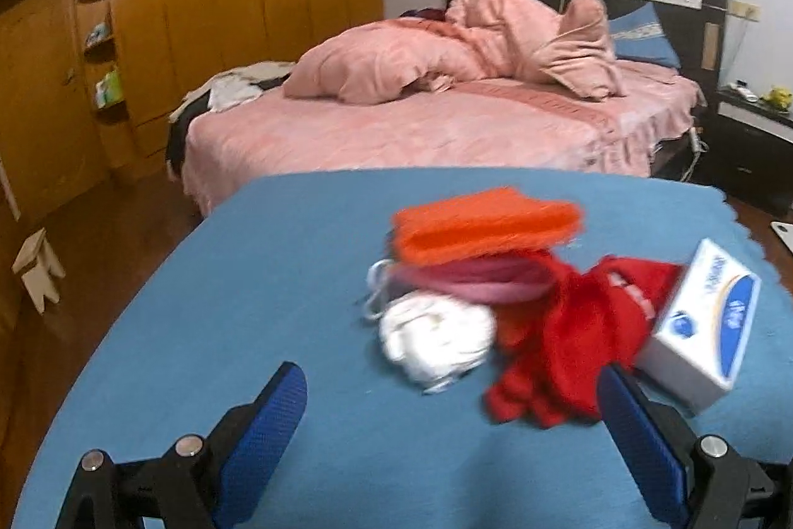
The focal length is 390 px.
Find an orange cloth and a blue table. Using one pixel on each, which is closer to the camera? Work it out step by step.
Orange cloth: at (487, 226), depth ≈ 18.5 cm
Blue table: at (297, 255), depth ≈ 31.0 cm
Comparison: 18.5 < 31.0
Answer: orange cloth
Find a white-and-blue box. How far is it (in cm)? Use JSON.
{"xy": [705, 324], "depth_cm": 18.0}
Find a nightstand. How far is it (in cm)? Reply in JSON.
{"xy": [759, 135], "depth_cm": 125.1}
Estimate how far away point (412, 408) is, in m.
0.192
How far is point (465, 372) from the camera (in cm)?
21.0
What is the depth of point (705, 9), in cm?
135.0
